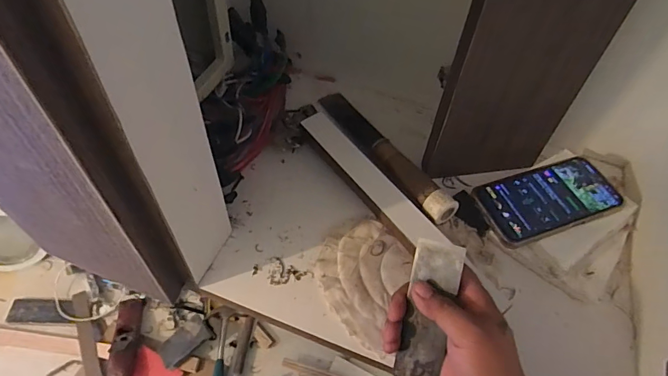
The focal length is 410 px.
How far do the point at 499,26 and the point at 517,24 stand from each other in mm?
18

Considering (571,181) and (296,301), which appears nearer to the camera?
(296,301)

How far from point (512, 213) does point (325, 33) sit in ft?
1.22

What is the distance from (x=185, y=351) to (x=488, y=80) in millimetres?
831

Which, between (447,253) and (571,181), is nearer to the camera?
(447,253)

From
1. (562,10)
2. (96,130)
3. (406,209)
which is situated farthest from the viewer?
(406,209)

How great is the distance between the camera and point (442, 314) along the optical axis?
0.34 meters

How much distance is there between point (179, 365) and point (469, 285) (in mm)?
783

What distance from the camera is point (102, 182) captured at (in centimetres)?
26.5

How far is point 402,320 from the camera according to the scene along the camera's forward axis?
0.38 m

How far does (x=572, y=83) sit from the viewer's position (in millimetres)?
443

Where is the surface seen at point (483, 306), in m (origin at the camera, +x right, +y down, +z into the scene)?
(0.126, 0.100, 0.349)

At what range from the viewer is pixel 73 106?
8.75 inches

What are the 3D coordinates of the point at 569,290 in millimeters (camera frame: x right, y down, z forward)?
(251, 109, 441)

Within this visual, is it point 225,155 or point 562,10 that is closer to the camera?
point 562,10

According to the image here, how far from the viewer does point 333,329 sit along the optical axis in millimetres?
403

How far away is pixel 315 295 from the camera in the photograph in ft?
1.38

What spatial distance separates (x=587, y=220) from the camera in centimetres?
45.8

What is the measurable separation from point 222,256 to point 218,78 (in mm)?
232

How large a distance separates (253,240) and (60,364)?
2.521ft

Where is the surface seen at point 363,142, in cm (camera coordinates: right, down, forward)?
(3.7, -5.7, 52.0)

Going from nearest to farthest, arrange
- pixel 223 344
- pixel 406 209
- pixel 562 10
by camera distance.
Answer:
pixel 562 10 < pixel 406 209 < pixel 223 344

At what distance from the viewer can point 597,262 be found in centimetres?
45.6
